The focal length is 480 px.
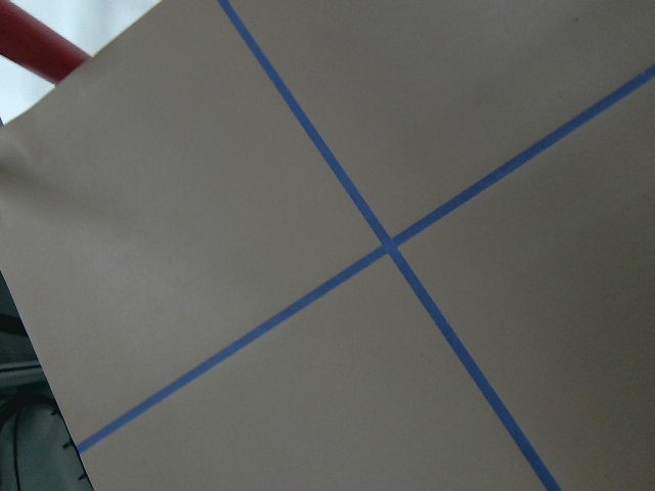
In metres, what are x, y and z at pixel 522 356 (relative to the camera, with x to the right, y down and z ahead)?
(0.166, 0.092, 0.406)

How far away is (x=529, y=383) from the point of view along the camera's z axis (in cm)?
40.2

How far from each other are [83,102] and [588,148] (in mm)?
546

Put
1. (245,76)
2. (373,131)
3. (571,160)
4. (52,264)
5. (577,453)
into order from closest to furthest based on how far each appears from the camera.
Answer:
(577,453) → (571,160) → (373,131) → (245,76) → (52,264)

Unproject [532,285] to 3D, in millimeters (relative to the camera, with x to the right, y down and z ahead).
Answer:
(177, 32, 411)

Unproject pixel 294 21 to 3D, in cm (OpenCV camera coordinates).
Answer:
(-3.6, -24.1, 50.6)

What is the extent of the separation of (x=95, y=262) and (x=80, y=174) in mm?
108

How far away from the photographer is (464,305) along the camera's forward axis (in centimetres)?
42.4

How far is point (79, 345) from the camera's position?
0.52 metres

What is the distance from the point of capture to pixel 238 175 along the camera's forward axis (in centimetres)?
49.8

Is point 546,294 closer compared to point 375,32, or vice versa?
point 546,294

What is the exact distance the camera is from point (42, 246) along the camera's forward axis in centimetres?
55.3

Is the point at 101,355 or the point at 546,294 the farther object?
the point at 101,355

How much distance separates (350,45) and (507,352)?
333mm

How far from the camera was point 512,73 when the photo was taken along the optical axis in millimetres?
440

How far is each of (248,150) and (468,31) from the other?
0.25 m

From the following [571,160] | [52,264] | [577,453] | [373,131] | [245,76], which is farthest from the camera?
[52,264]

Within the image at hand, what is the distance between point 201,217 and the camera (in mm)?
504

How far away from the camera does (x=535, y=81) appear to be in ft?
1.42

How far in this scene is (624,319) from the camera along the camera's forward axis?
1.278 feet

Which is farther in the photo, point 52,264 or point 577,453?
point 52,264

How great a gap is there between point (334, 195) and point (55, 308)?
342 millimetres

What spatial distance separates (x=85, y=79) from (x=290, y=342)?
403mm
